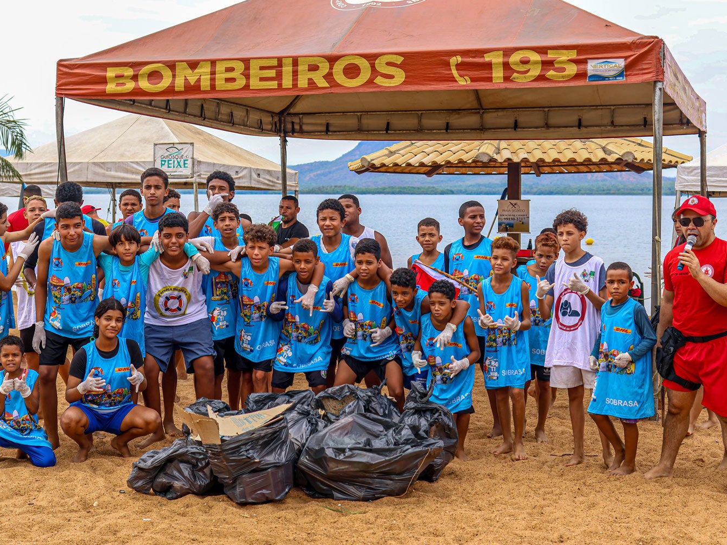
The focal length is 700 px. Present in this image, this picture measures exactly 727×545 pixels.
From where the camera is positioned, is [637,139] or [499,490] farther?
[637,139]

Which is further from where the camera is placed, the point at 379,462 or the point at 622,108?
the point at 622,108

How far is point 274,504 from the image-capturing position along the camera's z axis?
426cm

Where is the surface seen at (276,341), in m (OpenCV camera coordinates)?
(-0.70, 0.56, 5.65)

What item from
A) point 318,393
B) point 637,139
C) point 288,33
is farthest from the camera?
point 637,139

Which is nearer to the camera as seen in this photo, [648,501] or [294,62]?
[648,501]

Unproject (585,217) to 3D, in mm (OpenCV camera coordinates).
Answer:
(1707, -422, 5462)

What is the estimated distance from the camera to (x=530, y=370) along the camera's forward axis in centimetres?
589

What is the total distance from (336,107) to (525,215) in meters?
3.13

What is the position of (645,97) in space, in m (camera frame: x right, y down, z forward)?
(3.11, -1.93, 7.84)

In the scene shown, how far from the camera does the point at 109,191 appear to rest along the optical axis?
2150 cm

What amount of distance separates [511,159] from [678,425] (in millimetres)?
5925

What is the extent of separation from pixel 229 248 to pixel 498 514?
306 cm

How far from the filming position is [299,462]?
4.29m

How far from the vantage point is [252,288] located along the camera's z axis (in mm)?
5566

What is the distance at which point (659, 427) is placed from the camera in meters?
6.34

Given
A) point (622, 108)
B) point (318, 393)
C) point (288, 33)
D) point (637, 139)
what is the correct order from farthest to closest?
point (637, 139)
point (622, 108)
point (288, 33)
point (318, 393)

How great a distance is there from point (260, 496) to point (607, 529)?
6.59 feet

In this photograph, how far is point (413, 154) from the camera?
10921 mm

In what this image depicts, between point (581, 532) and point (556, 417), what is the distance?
9.54 ft

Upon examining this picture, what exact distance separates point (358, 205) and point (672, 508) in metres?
3.78

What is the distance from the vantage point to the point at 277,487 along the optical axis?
4266mm

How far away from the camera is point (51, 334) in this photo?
531cm
